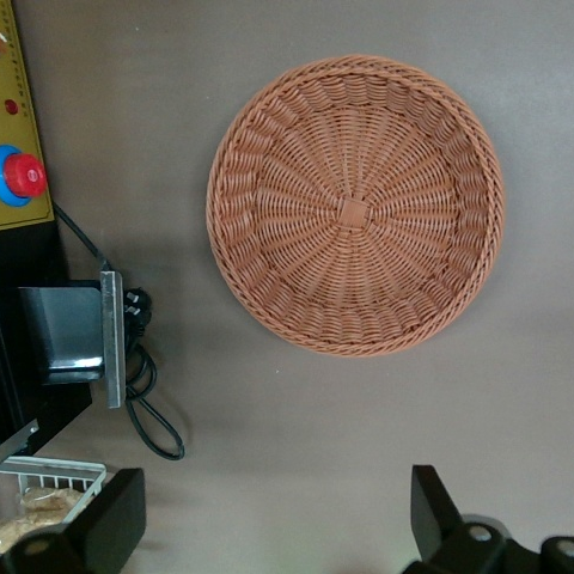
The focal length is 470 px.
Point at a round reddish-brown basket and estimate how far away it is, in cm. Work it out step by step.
Location: (355, 209)
Endpoints: (355, 55), (355, 355)
Span in pixels = 355 - 55 = 300 px
Physical span ≈ 29.0 cm
Distance from the camera = focal length × physical span / span in pixels = 470 × 29.0 / 300 = 45.4 cm
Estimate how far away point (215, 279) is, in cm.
53.9
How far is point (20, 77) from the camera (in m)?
0.47
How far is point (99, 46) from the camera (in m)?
0.48
